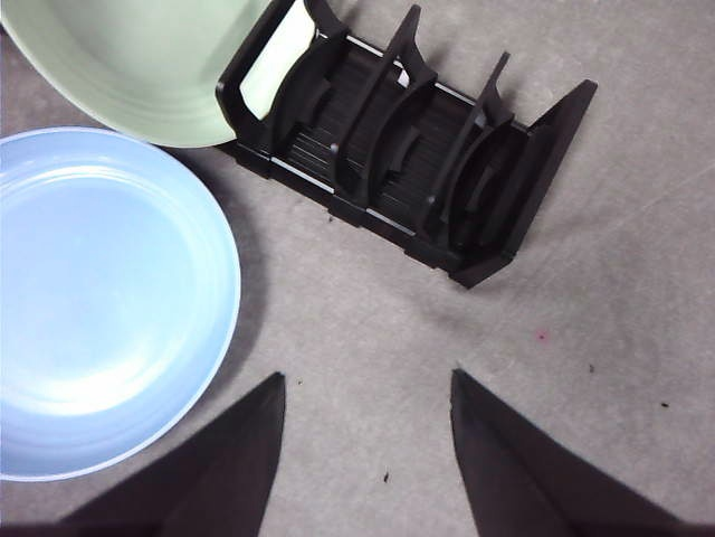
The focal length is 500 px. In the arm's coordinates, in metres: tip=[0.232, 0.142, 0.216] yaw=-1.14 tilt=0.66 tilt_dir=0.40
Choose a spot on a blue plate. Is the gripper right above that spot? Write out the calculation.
Blue plate: pixel (106, 295)
Where the gripper would land: (355, 406)
Gap right in the image ≈ -0.152 m
Gap up in the image ≈ 0.063 m
Image right, in the arm's axes = (cos(yaw), sin(yaw)) = (cos(-1.14), sin(-1.14)) = (0.418, -0.909)
Image up, in the arm's axes = (-sin(yaw), cos(yaw)) = (0.909, 0.418)
Move = gap right * image right + gap up * image up = -0.152 * (0.418, -0.909) + 0.063 * (0.909, 0.418) = (-0.006, 0.165) m
Target = tip + move = (0.232, 0.142) + (-0.006, 0.165) = (0.226, 0.307) m
Distance to move = sqrt((-0.006)^2 + 0.165^2) = 0.165 m
Lined up (within 0.02 m)? 0.165 >= 0.02, so no
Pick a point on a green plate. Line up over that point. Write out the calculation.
Green plate: pixel (133, 63)
Where the gripper would land: (355, 406)
Gap right in the image ≈ -0.127 m
Gap up in the image ≈ 0.181 m
Image right, in the arm's axes = (cos(yaw), sin(yaw)) = (cos(-1.14), sin(-1.14)) = (0.418, -0.909)
Image up, in the arm's axes = (-sin(yaw), cos(yaw)) = (0.909, 0.418)
Move = gap right * image right + gap up * image up = -0.127 * (0.418, -0.909) + 0.181 * (0.909, 0.418) = (0.111, 0.191) m
Target = tip + move = (0.232, 0.142) + (0.111, 0.191) = (0.343, 0.333) m
Distance to move = sqrt(0.111^2 + 0.191^2) = 0.221 m
Lined up before moving (within 0.02 m)? 0.221 >= 0.02, so no
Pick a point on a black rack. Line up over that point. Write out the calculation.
Black rack: pixel (407, 156)
Where the gripper would land: (355, 406)
Gap right in the image ≈ 0.033 m
Gap up in the image ≈ 0.164 m
Image right, in the arm's axes = (cos(yaw), sin(yaw)) = (cos(-1.14), sin(-1.14)) = (0.418, -0.909)
Image up, in the arm's axes = (-sin(yaw), cos(yaw)) = (0.909, 0.418)
Move = gap right * image right + gap up * image up = 0.033 * (0.418, -0.909) + 0.164 * (0.909, 0.418) = (0.163, 0.039) m
Target = tip + move = (0.232, 0.142) + (0.163, 0.039) = (0.395, 0.181) m
Distance to move = sqrt(0.163^2 + 0.039^2) = 0.168 m
Lined up before moving (within 0.02 m)? 0.168 >= 0.02, so no
